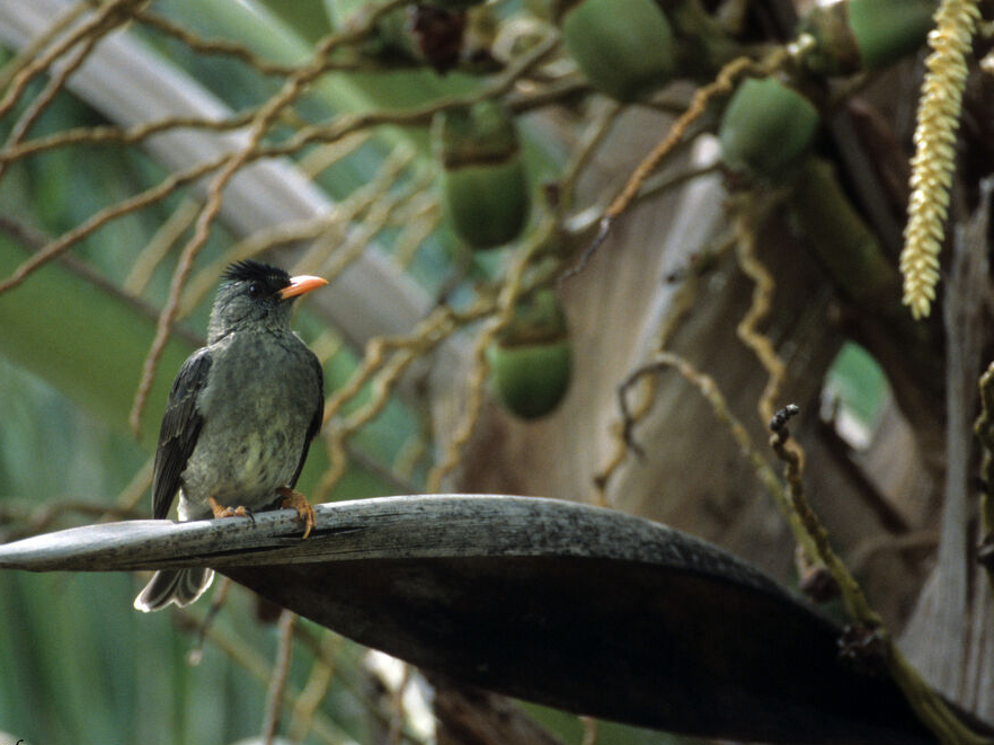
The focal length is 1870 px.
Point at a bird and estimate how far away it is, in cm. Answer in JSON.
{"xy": [237, 416], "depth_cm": 112.8}
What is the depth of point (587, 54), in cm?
106.5
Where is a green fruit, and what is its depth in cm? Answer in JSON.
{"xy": [481, 174], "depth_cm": 114.3}
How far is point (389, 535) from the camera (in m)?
0.846
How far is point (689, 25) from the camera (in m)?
1.100
